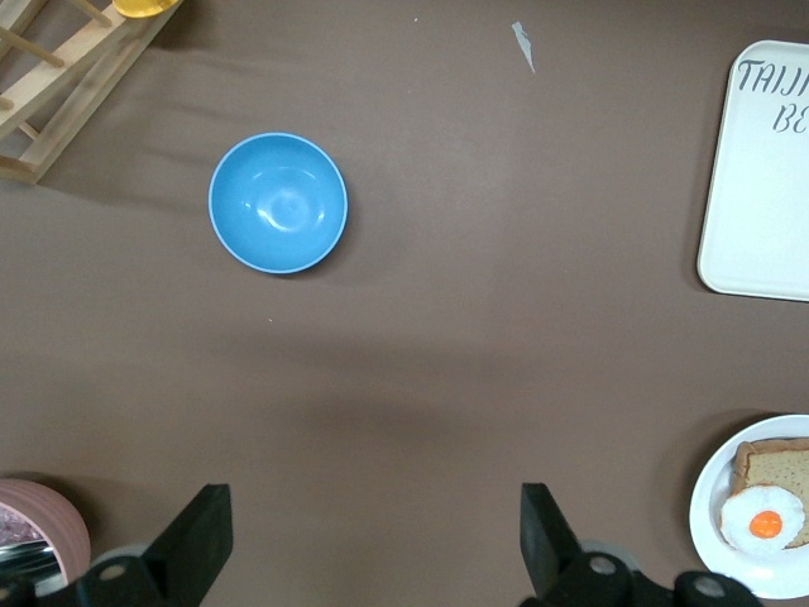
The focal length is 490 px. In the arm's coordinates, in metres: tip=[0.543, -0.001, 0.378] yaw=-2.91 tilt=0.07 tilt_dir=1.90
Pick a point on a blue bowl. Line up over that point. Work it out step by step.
Blue bowl: pixel (276, 195)
Where the gripper would land: (396, 310)
Gap right in the image ≈ -0.121 m
Gap up in the image ≈ 0.125 m
Image right, in the arm's axes = (cos(yaw), sin(yaw)) = (cos(-2.91), sin(-2.91)) = (-0.973, -0.230)
Image up, in the arm's axes = (-sin(yaw), cos(yaw)) = (0.230, -0.973)
Move = gap right × image right + gap up × image up = -0.121 × (-0.973, -0.230) + 0.125 × (0.230, -0.973) = (0.146, -0.094) m
Target = tip + move = (0.543, -0.001) + (0.146, -0.094) = (0.689, -0.095) m
Distance to move = √(0.146² + (-0.094)²) = 0.174 m
Lined up already (within 0.02 m)? 0.174 ≥ 0.02, so no
